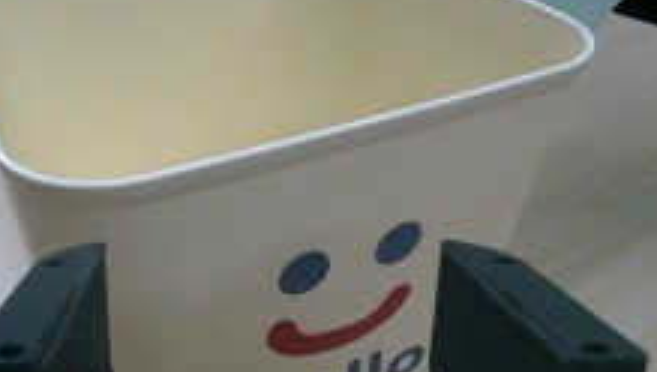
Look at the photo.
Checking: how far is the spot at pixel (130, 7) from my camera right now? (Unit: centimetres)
~25.0 cm
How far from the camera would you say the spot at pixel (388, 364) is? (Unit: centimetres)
~20.9 cm
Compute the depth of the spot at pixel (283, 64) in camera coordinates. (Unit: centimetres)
~29.7 cm
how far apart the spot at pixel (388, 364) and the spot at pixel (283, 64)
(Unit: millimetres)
~147 mm
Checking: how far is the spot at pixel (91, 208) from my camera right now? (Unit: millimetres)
~120 mm
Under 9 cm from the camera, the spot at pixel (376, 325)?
no
